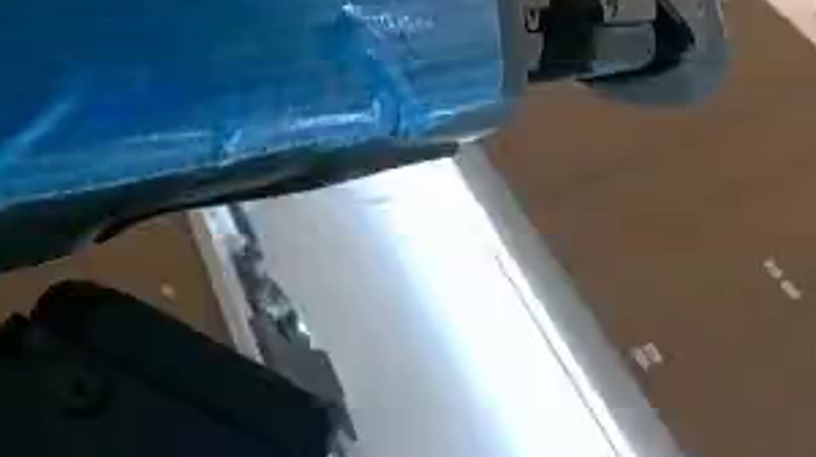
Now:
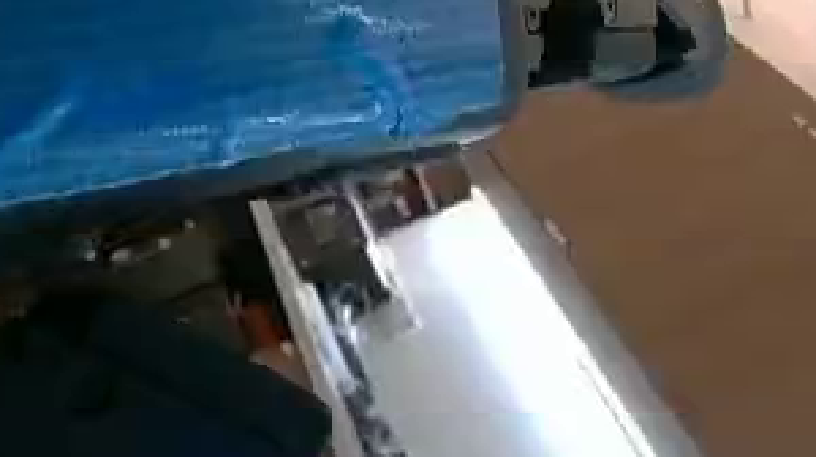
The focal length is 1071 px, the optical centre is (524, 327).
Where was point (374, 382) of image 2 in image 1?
[262, 239]
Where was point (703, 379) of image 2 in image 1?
[597, 242]
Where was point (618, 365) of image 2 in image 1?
[513, 227]
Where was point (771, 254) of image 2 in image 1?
[669, 117]
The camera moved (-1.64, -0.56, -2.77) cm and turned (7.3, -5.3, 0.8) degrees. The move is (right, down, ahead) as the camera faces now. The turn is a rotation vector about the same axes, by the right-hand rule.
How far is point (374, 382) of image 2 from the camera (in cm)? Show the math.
Match in image 1: (262, 239)
Lens distortion: small
Without the rotation = (262, 239) rotated by (-7.3, 5.3, -0.8) degrees = (365, 379)
Shift in x = 365 - 374 = -9 px, too small to triangulate
Depth: about 285.0 cm
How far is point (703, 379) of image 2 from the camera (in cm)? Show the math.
Match in image 1: (597, 242)
Lens distortion: small
Without the rotation = (597, 242) rotated by (-7.3, 5.3, -0.8) degrees = (697, 377)
Shift in x = 697 - 703 = -6 px, too small to triangulate
Depth: about 252.0 cm
